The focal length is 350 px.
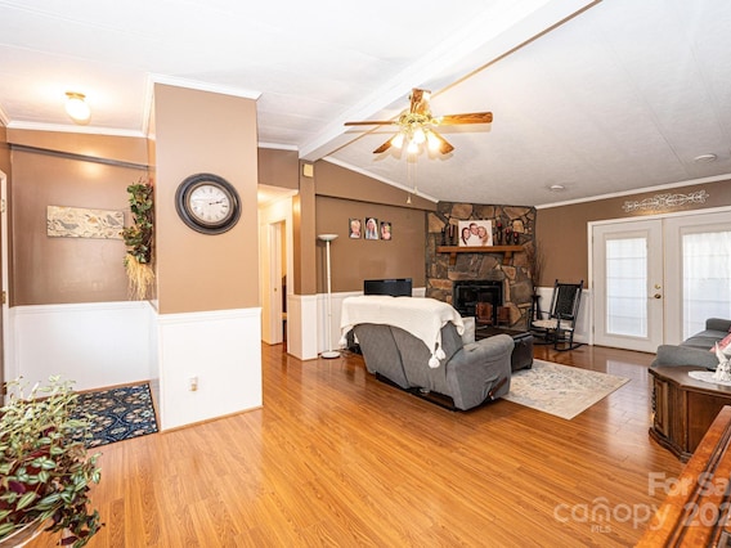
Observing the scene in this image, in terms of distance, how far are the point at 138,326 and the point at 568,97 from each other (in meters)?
5.06

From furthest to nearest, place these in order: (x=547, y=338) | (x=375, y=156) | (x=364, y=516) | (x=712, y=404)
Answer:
(x=547, y=338), (x=375, y=156), (x=712, y=404), (x=364, y=516)

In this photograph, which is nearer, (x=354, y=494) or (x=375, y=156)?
(x=354, y=494)

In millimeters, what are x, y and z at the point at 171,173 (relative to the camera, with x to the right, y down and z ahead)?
(-1598, -834, 2924)

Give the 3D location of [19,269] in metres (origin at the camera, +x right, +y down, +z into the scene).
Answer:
(-3.50, -0.05, 3.61)

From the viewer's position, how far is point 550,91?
118 inches

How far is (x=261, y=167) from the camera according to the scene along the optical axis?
460cm

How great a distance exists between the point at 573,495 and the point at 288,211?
4616 mm

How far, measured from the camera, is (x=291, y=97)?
333 cm

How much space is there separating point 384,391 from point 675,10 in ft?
12.0

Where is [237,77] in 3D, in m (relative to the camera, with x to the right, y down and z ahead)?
(-1.07, -1.64, 2.96)

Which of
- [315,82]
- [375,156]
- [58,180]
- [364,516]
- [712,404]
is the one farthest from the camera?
[375,156]

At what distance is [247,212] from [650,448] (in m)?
3.68

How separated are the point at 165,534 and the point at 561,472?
229cm

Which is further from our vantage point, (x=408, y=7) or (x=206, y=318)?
(x=206, y=318)

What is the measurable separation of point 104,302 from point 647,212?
7402 millimetres

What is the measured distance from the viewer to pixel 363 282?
18.6 feet

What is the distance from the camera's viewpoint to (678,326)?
501 cm

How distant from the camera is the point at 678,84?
2.74 metres

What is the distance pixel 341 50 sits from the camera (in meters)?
2.61

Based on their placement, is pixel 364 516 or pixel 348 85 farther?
pixel 348 85

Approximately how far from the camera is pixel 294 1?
212 cm

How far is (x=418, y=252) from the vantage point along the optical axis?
6.53m
